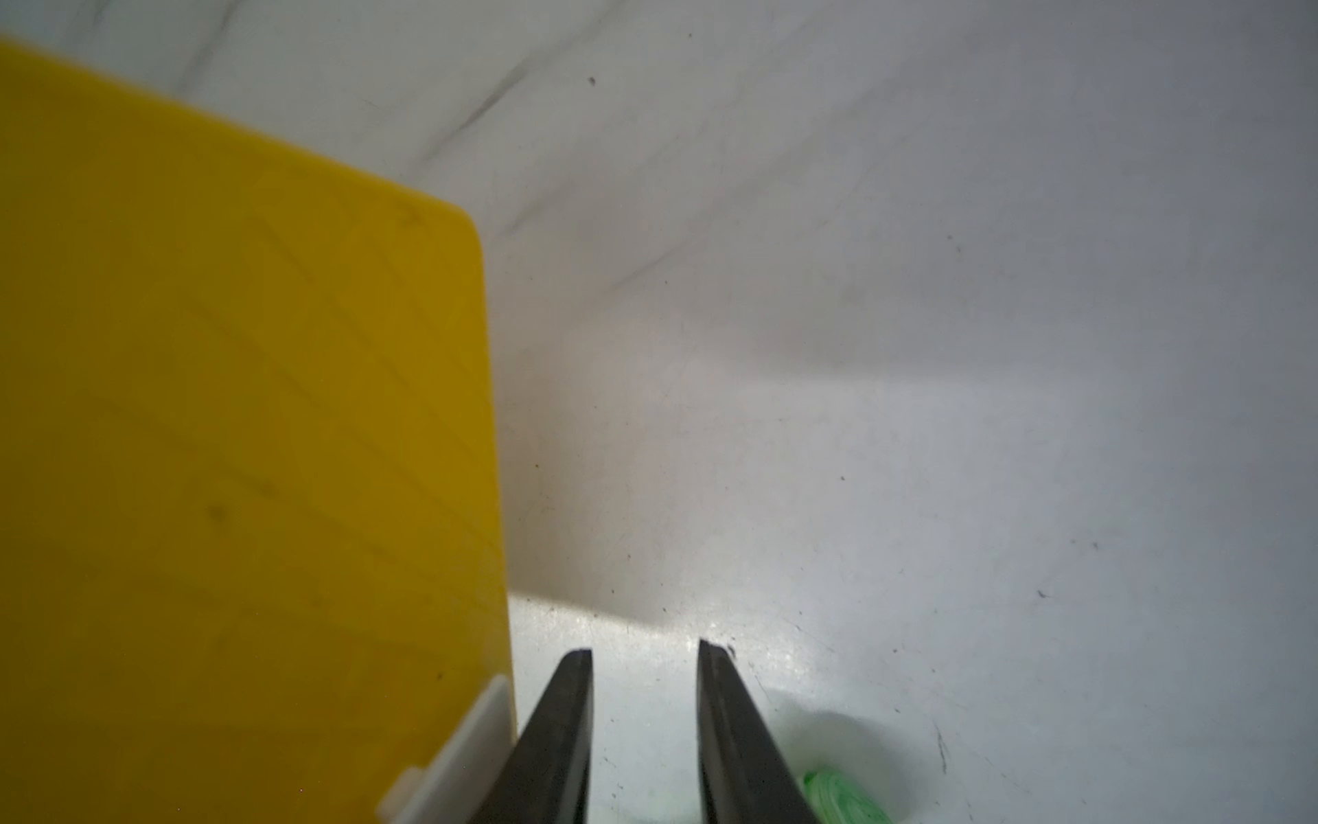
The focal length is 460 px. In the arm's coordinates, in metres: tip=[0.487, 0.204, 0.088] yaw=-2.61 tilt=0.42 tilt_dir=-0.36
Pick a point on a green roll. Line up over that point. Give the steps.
Green roll: pixel (841, 798)
Where the gripper would land: (698, 542)
Offset right in the image ≈ 0.050 m
Offset up in the image ≈ -0.073 m
Image right, in the arm's axes = (cos(yaw), sin(yaw)) = (cos(-2.61), sin(-2.61)) = (-0.862, -0.507)
Image up, in the arm's axes = (-sin(yaw), cos(yaw)) = (0.507, -0.862)
Move = offset right · image right + offset up · image up = 0.050 · (-0.862, -0.507) + (-0.073) · (0.507, -0.862) = (-0.080, 0.038) m
New position = tip + move = (0.487, 0.204) + (-0.080, 0.038) = (0.407, 0.242) m
Length of the move = √((-0.080)² + 0.038²) = 0.089 m
Lined up to begin with (within 0.02 m)? 0.089 ≥ 0.02, so no
